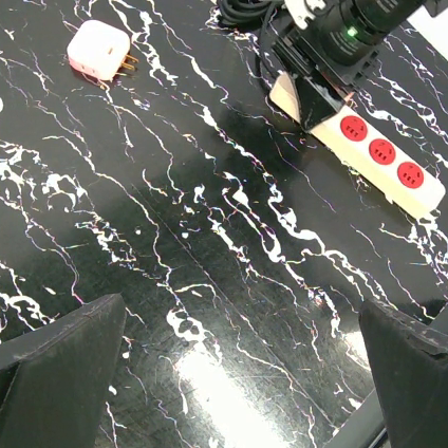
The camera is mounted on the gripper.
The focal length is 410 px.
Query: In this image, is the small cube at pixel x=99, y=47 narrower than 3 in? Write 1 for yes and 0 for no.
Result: 1
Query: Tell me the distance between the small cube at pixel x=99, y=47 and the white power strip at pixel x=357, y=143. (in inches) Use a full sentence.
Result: distance from the small cube at pixel x=99, y=47 to the white power strip at pixel x=357, y=143 is roughly 12.6 in
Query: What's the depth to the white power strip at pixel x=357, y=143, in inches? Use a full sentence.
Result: The white power strip at pixel x=357, y=143 appears at a camera distance of 19.5 in.
